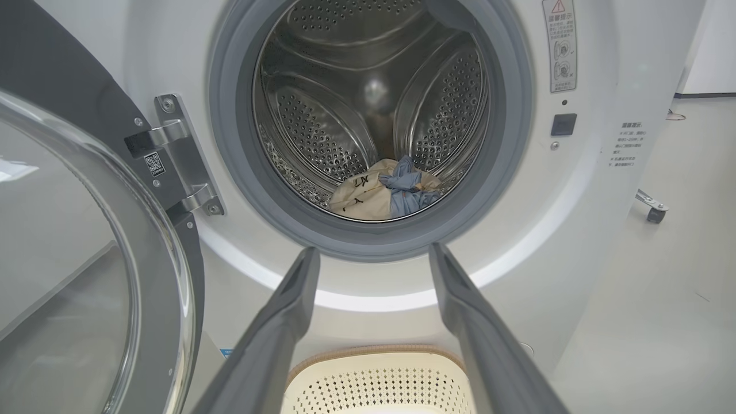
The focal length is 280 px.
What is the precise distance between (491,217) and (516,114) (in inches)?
4.77

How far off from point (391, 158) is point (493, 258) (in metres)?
0.358

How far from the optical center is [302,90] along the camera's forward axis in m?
0.605

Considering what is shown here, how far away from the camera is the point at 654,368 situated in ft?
1.634

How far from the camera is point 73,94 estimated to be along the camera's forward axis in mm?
191

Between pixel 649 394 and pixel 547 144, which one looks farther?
pixel 649 394

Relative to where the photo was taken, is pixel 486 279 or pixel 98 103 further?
pixel 486 279

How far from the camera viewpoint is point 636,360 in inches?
20.42

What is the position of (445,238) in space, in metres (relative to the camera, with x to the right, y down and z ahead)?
(0.099, 0.022, 0.352)

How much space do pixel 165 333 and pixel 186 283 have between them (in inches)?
4.20

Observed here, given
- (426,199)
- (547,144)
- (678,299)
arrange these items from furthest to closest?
(678,299)
(426,199)
(547,144)

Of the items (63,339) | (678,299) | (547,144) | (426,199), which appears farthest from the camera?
(678,299)

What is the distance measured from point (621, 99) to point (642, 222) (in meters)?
0.921

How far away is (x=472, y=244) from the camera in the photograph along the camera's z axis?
0.361m

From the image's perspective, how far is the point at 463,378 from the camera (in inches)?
15.82

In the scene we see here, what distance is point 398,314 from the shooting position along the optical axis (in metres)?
0.405

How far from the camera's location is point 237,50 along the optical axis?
25.6 cm

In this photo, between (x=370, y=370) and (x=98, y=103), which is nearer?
(x=98, y=103)

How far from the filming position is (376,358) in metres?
0.444

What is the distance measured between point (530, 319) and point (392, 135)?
44.5 centimetres

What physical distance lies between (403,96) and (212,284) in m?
0.505

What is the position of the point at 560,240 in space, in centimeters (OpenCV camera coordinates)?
(23.0, 2.3, 32.9)

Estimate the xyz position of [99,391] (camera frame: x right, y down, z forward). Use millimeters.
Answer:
(-200, 128, 197)
